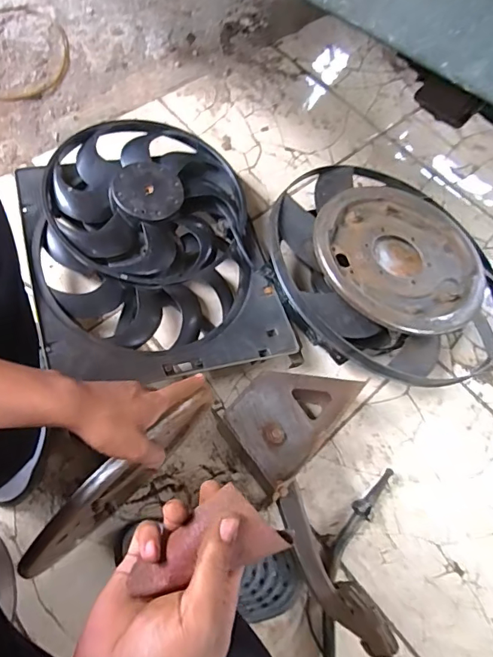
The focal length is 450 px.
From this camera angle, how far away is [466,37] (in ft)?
1.484

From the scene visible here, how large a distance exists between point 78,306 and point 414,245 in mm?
604

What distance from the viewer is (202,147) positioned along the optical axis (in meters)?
0.893

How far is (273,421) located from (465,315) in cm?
36.2

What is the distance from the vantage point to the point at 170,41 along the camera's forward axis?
106.6 cm

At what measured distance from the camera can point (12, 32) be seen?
0.968m

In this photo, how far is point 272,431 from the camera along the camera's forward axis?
73.2 centimetres

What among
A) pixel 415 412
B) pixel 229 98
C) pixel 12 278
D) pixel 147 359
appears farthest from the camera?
pixel 229 98

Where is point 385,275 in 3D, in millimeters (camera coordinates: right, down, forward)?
(219, -100, 837)

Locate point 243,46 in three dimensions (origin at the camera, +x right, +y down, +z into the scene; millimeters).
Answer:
(-18, -744, 1137)

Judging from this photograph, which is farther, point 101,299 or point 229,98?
point 229,98

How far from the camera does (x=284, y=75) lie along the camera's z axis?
1120mm

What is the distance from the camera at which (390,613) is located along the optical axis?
0.760m

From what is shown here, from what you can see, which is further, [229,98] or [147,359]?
[229,98]

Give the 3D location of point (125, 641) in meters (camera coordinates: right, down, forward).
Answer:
(-0.078, 0.187, 0.288)

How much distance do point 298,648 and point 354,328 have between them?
468 millimetres

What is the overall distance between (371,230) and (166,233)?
36.8 centimetres

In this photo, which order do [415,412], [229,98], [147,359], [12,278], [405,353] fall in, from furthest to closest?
[229,98], [415,412], [405,353], [147,359], [12,278]

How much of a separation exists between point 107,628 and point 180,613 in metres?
0.055

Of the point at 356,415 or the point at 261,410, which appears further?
the point at 356,415

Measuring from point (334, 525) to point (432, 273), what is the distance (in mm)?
448

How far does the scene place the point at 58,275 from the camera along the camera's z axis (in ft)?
2.633

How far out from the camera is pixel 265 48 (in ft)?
3.722
